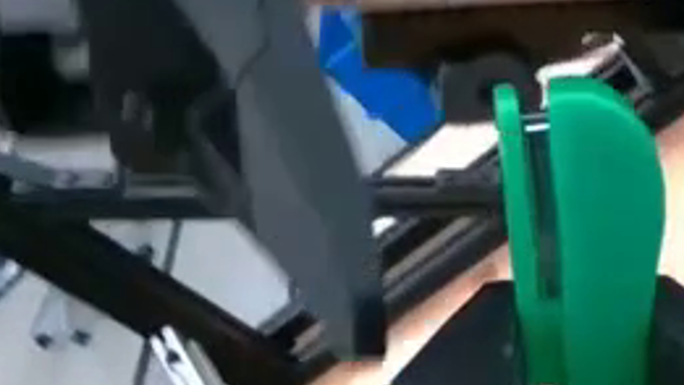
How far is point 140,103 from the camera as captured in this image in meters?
0.15

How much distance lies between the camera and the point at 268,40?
11.6 cm

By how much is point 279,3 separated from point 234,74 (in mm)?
13

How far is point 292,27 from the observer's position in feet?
0.39

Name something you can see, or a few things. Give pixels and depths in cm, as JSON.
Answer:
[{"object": "small green plastic stapler", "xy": [583, 247], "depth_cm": 9.1}]

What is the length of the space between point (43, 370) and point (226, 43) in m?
3.71

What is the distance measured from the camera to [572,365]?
9.5 centimetres

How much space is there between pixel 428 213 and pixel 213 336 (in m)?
0.17

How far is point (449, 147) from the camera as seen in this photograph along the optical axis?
2.104 ft

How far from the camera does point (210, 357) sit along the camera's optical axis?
59.7 cm

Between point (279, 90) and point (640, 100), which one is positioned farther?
point (640, 100)

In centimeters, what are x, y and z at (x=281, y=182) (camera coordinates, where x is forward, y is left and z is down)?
(10.7, 0.7, -0.1)

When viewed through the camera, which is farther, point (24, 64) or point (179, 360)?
point (179, 360)

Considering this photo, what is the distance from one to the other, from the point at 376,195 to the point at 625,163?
1.431 ft

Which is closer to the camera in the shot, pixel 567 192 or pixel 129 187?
pixel 567 192

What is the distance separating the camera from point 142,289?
1.859 feet

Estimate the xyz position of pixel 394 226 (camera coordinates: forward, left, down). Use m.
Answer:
(0.616, -0.040, 0.024)

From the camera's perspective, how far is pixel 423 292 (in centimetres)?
57.1
